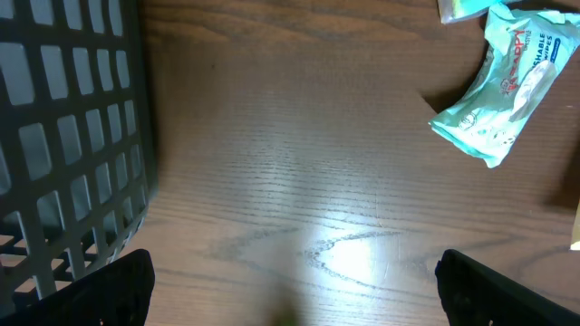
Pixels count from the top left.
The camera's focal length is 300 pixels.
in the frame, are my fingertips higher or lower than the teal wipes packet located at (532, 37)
lower
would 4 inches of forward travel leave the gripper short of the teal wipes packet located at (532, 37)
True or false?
true
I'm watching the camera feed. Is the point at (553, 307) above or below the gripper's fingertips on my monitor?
below
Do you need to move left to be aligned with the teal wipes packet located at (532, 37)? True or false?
false
